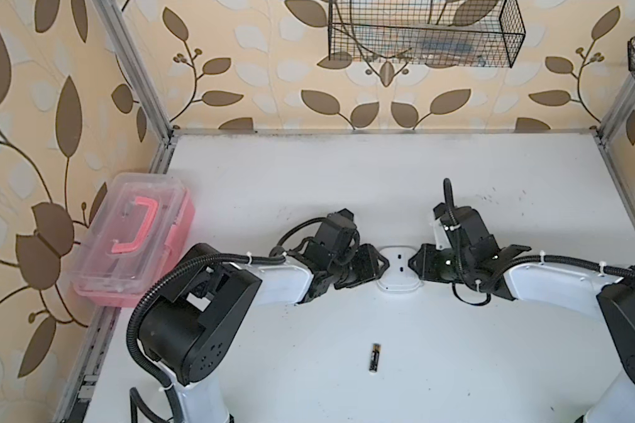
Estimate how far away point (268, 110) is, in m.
1.213
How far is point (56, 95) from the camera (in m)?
0.846
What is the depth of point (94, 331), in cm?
94.6
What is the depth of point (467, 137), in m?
1.225
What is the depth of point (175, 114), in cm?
123.6
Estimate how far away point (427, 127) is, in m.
1.252
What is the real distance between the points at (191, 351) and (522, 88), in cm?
97.8
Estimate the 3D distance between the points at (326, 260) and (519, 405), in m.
0.431
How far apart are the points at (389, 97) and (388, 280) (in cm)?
48.4
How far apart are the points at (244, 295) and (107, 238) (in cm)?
55.2
